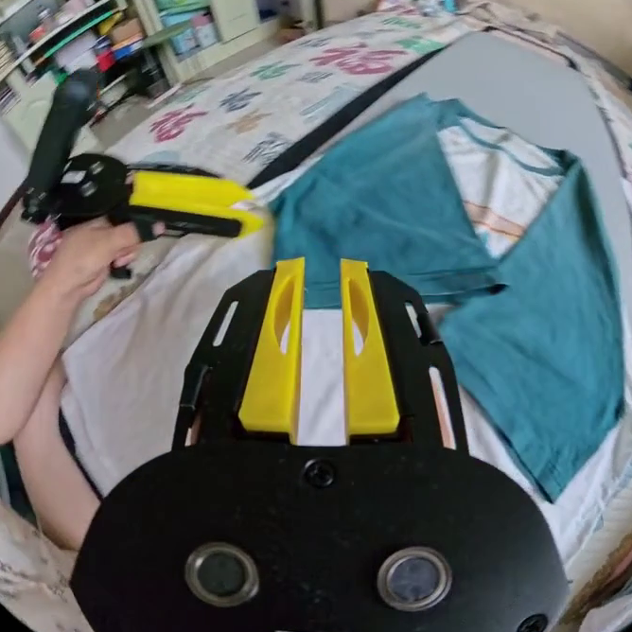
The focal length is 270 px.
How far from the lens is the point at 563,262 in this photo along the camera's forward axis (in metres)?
0.274

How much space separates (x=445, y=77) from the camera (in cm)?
45.9

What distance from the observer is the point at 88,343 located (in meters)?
0.340

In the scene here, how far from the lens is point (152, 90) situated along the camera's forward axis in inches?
63.66

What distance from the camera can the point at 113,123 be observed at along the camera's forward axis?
1.805 m

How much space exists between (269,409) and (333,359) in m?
0.221

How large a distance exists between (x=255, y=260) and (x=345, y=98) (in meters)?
0.447

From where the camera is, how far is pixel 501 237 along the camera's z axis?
0.993ft

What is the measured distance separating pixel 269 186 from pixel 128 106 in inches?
125.79

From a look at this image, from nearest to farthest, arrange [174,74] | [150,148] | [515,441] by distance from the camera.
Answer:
[515,441] → [150,148] → [174,74]

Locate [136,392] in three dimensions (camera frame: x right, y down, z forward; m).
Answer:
(-0.235, 0.108, 0.306)

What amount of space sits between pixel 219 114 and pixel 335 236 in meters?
0.492

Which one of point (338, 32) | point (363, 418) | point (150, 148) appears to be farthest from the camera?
point (338, 32)

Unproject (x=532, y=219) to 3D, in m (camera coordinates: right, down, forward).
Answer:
(0.328, -0.133, 0.305)

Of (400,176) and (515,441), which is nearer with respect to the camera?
(515,441)

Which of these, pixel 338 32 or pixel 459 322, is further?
pixel 338 32

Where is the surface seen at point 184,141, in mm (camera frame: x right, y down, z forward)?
(-307, -385, 482)

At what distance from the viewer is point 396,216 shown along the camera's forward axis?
330 millimetres

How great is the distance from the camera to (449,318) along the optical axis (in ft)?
0.890

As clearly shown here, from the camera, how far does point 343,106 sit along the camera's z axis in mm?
450

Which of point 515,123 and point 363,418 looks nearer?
point 363,418

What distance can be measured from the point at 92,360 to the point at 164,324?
0.153m

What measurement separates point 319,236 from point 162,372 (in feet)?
0.881
